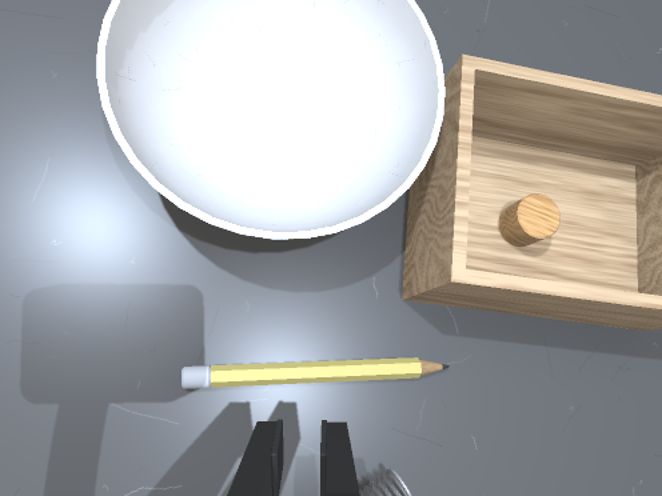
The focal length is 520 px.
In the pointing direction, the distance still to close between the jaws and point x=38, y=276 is 71 mm.
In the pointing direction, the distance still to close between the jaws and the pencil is 65 mm.
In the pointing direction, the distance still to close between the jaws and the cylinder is 106 mm.
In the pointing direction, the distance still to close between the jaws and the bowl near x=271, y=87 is 132 mm.
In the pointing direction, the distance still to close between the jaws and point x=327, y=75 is 140 mm.
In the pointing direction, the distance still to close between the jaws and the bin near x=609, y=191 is 147 mm.
